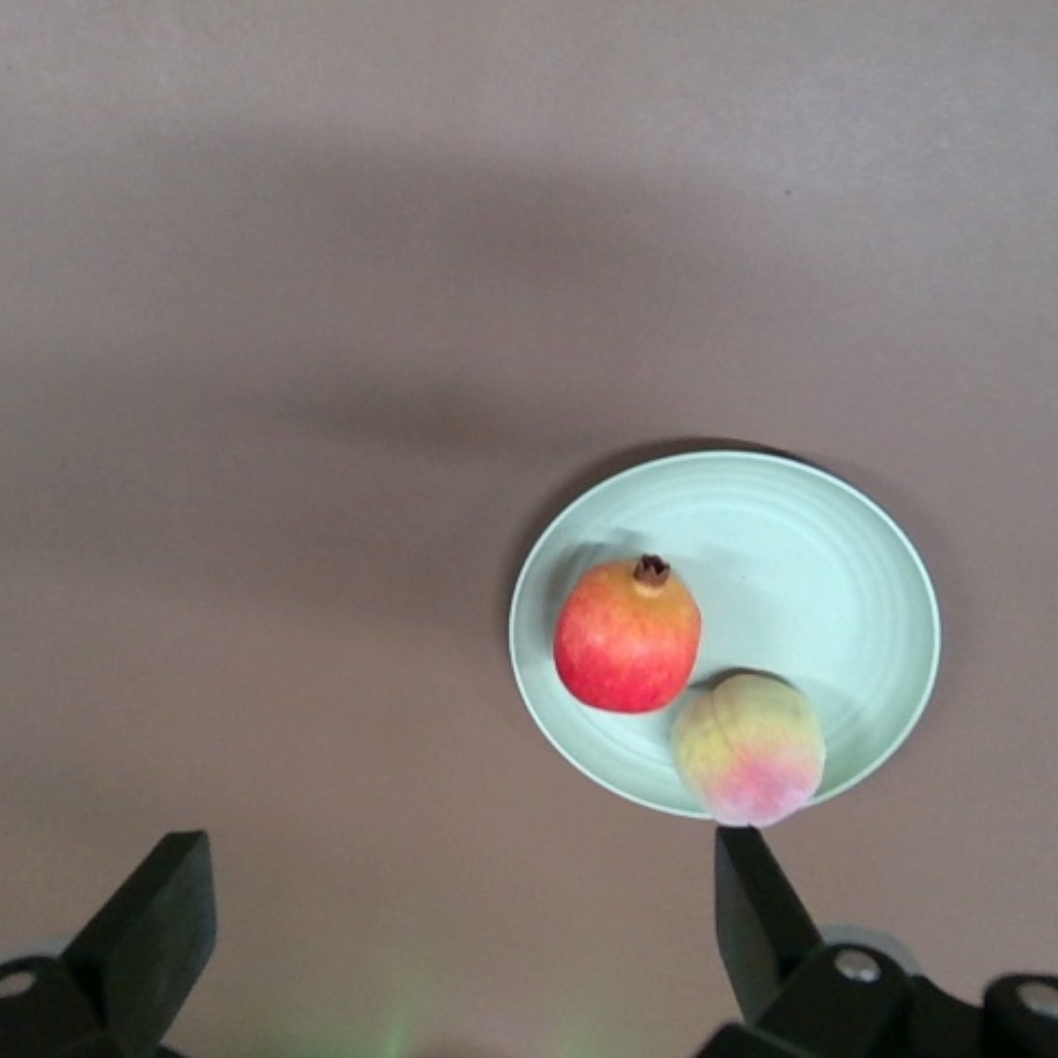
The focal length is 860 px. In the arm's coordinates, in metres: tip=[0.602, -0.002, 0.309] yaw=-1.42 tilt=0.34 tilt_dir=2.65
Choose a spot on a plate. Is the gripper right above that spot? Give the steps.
Plate: at (829, 591)
Spot straight below the gripper: (614, 429)
Error right in the picture ≈ 0.118 m
Error up in the picture ≈ -0.084 m
Picture right, in the arm's axes = (cos(yaw), sin(yaw)) = (cos(-1.42), sin(-1.42)) = (0.150, -0.989)
Picture up, in the arm's axes = (-sin(yaw), cos(yaw)) = (0.989, 0.150)
Move = error right × picture right + error up × picture up = 0.118 × (0.150, -0.989) + (-0.084) × (0.989, 0.150) = (-0.065, -0.129) m
New position = tip + move = (0.602, -0.002) + (-0.065, -0.129) = (0.537, -0.131) m
Distance to move = √((-0.065)² + (-0.129)²) = 0.144 m
Lined up (within 0.02 m)? 0.144 ≥ 0.02, so no
